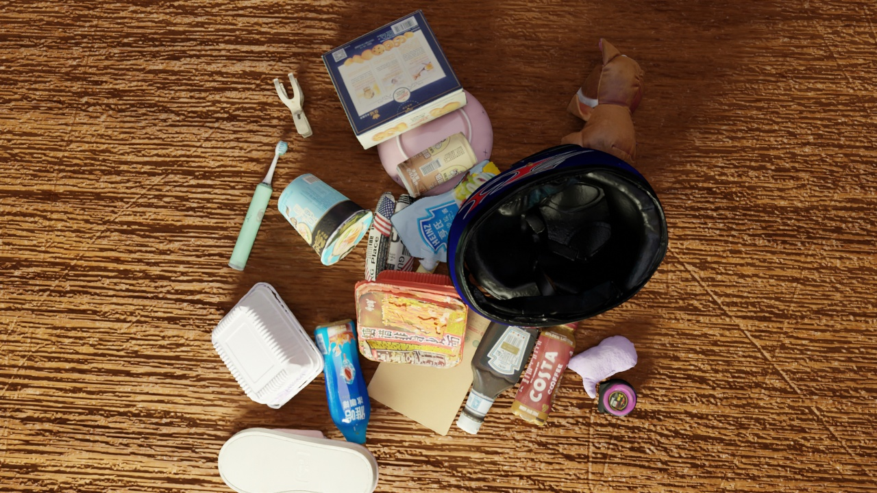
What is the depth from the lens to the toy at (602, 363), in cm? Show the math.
Edge pixels: (582, 382), (633, 344)
Actual size across the line of sight ≈ 9.9 cm
Size in pixels = √((633 − 582)² + (382 − 344)²) = 64 px
Focal length ≈ 630 px
Depth = focal length × actual size ÷ size in pixels = 630 × 9.9 ÷ 64 = 97.5 cm
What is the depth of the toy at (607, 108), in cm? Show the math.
Edge pixels: (608, 41), (579, 145)
Actual size across the line of sight ≈ 16.9 cm
Size in pixels = √((608 − 579)² + (145 − 41)²) = 108 px
Depth = focal length × actual size ÷ size in pixels = 630 × 16.9 ÷ 108 = 98.6 cm
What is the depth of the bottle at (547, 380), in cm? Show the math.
Edge pixels: (568, 323), (530, 423)
Actual size across the line of sight ≈ 16.6 cm
Size in pixels = √((568 − 530)² + (423 − 323)²) = 107 px
Depth = focal length × actual size ÷ size in pixels = 630 × 16.6 ÷ 107 = 97.7 cm
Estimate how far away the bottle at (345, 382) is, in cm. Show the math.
Edge pixels: (333, 322), (357, 443)
Actual size across the line of sight ≈ 19.3 cm
Size in pixels = √((357 − 333)² + (443 − 322)²) = 123 px
Depth = focal length × actual size ÷ size in pixels = 630 × 19.3 ÷ 123 = 98.9 cm
